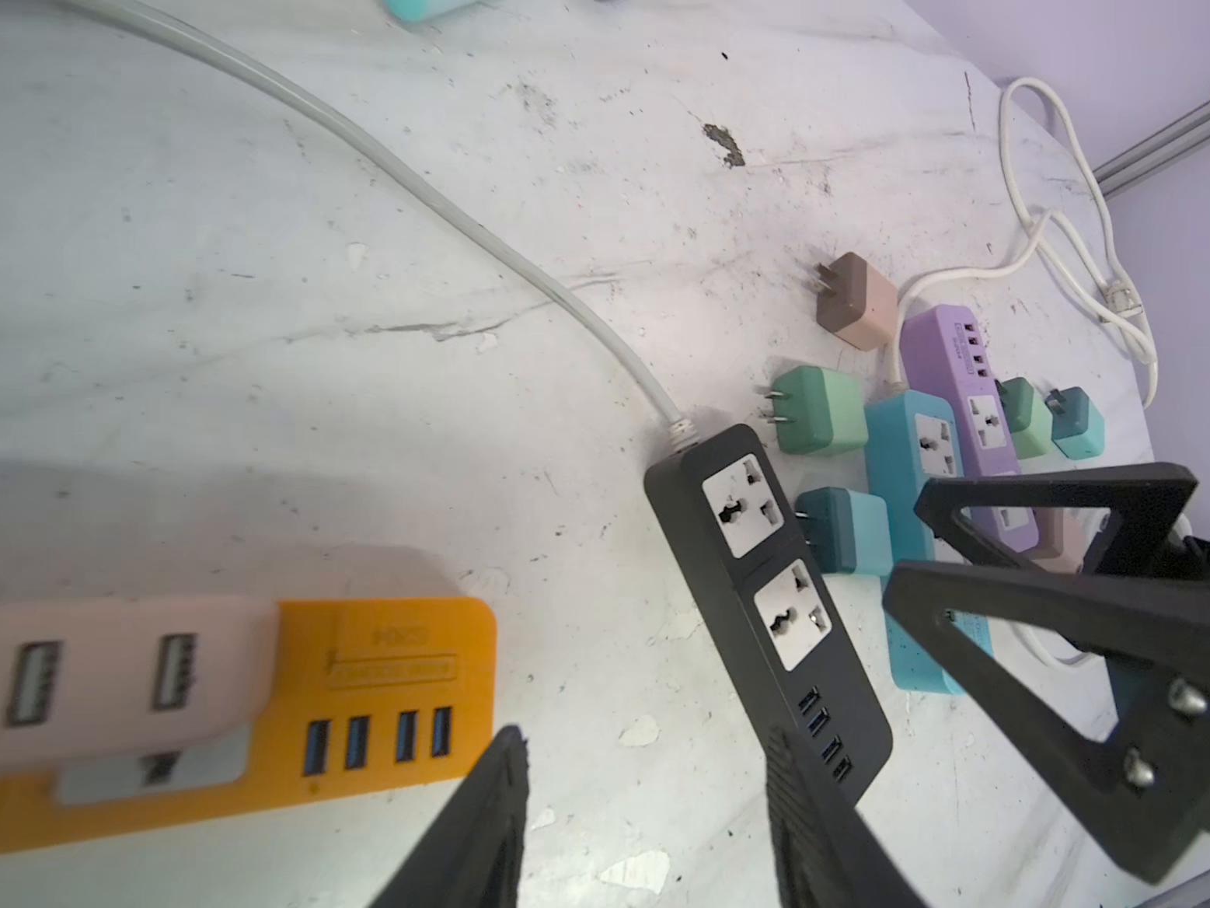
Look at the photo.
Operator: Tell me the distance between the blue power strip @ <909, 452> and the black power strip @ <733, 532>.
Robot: 139 millimetres
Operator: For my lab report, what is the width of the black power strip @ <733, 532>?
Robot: 55 millimetres
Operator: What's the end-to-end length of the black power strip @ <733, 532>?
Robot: 157 millimetres
